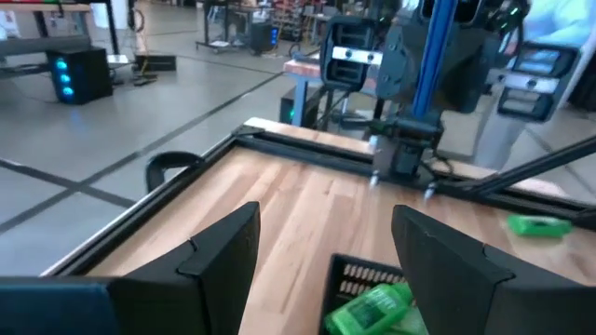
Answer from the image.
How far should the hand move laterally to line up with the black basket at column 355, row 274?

5.4 centimetres right

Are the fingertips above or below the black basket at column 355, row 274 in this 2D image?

above

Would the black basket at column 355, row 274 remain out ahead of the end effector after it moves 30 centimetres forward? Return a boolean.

false

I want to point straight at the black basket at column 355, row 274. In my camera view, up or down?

down

